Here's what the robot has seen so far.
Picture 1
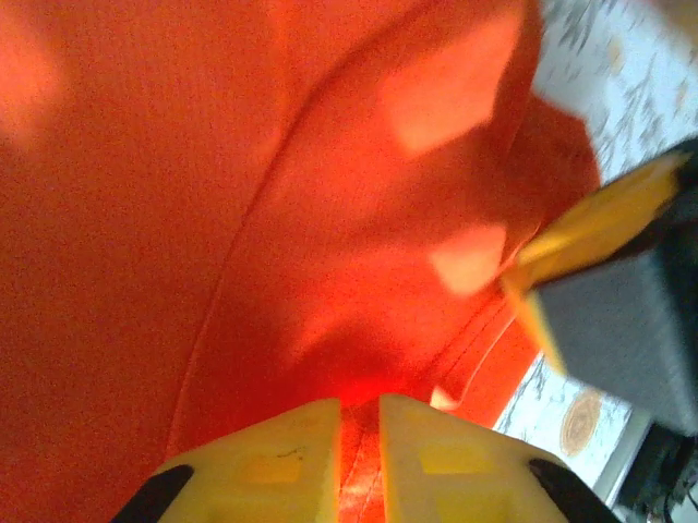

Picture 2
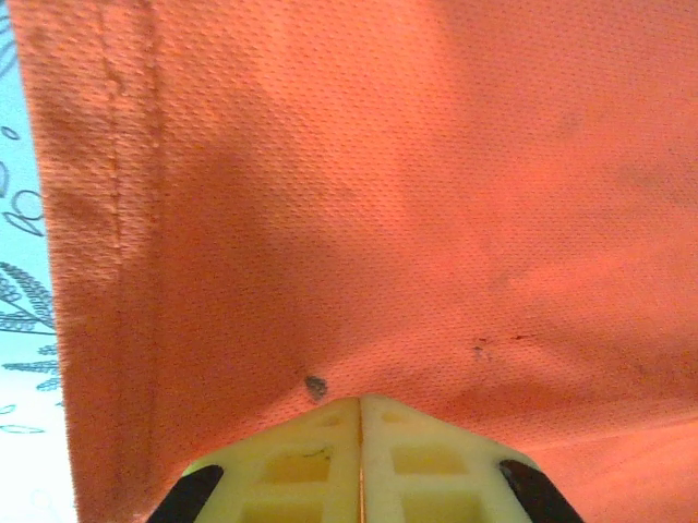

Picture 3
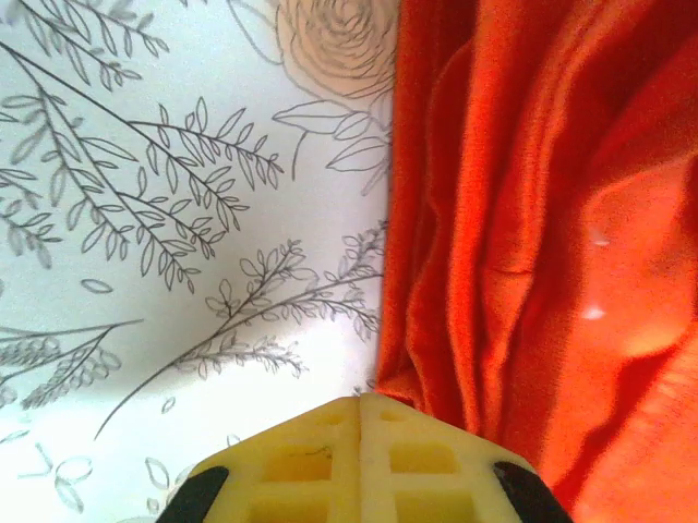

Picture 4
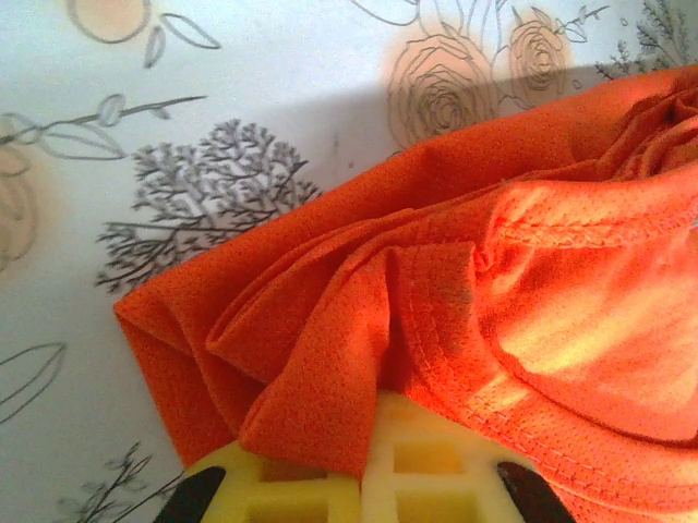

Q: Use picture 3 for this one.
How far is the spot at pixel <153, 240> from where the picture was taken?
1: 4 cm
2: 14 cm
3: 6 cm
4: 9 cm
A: 4
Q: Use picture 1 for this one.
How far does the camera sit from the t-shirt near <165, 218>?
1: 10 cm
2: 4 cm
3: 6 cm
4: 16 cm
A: 1
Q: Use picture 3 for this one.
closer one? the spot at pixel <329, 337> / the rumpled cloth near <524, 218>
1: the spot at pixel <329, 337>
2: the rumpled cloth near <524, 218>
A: 2
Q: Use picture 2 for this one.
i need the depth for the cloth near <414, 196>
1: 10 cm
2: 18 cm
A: 1
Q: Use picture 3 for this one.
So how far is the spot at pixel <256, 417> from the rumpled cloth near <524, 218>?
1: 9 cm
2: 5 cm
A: 1
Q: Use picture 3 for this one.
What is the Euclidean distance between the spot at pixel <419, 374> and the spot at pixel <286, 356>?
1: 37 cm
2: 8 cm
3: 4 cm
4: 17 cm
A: 3
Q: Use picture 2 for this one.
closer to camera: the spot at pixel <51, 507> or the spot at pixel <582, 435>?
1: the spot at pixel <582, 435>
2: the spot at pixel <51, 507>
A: 2
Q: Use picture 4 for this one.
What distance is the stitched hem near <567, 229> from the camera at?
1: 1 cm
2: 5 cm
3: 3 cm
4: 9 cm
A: 4
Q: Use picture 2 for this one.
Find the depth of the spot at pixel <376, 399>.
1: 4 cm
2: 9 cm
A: 2
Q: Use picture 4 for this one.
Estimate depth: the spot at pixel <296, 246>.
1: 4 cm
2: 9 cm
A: 2
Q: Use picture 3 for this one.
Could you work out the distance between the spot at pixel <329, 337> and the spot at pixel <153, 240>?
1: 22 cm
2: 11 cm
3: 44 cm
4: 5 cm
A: 4
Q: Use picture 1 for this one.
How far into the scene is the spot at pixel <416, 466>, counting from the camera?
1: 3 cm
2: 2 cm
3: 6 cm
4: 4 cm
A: 3
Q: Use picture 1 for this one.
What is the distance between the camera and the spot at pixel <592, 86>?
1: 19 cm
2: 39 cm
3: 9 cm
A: 1
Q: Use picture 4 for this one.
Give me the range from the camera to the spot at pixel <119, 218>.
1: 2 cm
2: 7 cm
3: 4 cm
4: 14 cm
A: 2
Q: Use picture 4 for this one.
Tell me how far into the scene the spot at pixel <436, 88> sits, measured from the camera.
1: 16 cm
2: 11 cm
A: 2
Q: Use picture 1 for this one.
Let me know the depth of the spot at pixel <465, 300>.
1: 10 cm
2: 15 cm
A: 2
